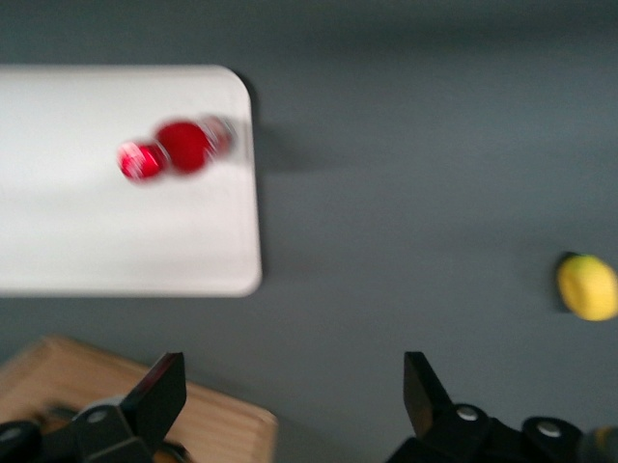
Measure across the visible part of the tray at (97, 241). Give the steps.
Real size ~ 27.7 cm
Edges: (131, 67), (131, 296)
Apparent size = 296 - 67 = 229 px
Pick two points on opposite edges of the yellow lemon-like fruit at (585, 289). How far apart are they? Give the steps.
Real size ~ 8.0 cm
Edges: (585, 254), (585, 319)
Apparent size = 319 - 254 = 65 px
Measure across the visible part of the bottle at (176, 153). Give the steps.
Real size ~ 4.2 cm
Edges: (171, 121), (179, 173)
Apparent size = sqrt((179 - 171)**2 + (173 - 121)**2) = 53 px
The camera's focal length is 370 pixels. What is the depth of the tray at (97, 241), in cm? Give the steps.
Depth = focal length * real size / apparent size = 370 * 27.7 / 229 = 44.8 cm
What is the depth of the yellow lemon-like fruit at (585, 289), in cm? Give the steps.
Depth = focal length * real size / apparent size = 370 * 8.0 / 65 = 45.5 cm
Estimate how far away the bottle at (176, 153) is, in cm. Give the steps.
Depth = focal length * real size / apparent size = 370 * 4.2 / 53 = 29.3 cm
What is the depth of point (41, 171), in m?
0.427
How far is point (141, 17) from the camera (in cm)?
37.5
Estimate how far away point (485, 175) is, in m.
0.425
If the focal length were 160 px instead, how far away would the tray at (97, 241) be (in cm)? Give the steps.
Depth = focal length * real size / apparent size = 160 * 27.7 / 229 = 19.4 cm
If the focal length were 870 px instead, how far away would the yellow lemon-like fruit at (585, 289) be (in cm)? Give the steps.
Depth = focal length * real size / apparent size = 870 * 8.0 / 65 = 107.1 cm
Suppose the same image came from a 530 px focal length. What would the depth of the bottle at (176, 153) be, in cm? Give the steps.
Depth = focal length * real size / apparent size = 530 * 4.2 / 53 = 42.0 cm
